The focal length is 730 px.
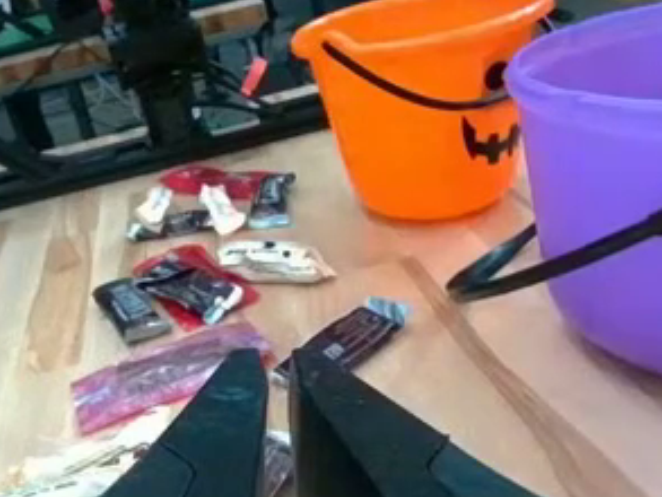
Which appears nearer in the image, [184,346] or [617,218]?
[617,218]

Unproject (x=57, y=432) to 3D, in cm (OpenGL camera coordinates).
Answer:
(-14.4, -9.7, -37.0)

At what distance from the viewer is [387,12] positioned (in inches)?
22.20

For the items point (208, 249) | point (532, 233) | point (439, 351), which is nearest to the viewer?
point (439, 351)

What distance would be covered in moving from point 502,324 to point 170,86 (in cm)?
43.9

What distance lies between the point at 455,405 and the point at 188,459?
0.295 meters

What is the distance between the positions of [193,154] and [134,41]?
0.128 m

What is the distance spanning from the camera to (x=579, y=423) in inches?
13.00

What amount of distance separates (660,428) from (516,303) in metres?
0.112

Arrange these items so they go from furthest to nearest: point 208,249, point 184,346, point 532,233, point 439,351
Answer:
point 208,249 → point 532,233 → point 184,346 → point 439,351

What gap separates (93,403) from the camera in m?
0.390

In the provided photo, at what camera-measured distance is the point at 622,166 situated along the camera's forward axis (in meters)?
0.285

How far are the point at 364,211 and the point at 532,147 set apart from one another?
9.35 inches

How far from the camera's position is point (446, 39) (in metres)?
0.435

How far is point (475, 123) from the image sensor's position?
480 mm

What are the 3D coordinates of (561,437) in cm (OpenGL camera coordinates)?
(9.5, -7.9, -32.3)

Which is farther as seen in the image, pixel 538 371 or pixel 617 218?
pixel 538 371

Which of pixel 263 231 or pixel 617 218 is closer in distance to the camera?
pixel 617 218

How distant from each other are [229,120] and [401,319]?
41.3 centimetres

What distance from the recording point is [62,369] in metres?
0.426

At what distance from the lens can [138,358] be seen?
16.67 inches

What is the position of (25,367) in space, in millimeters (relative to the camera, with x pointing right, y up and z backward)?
(-188, -73, -432)

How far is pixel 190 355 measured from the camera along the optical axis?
418 millimetres
